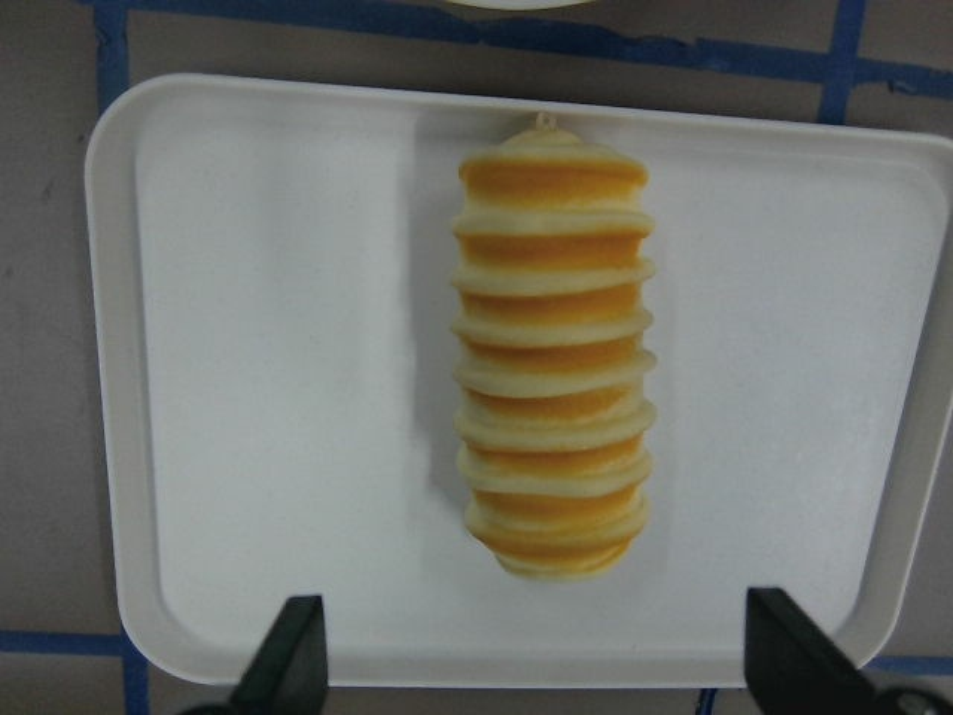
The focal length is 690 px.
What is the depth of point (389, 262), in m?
0.241
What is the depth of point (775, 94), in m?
0.236
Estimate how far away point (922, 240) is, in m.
0.252
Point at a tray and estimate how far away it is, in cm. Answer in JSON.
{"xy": [276, 252], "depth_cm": 23.7}
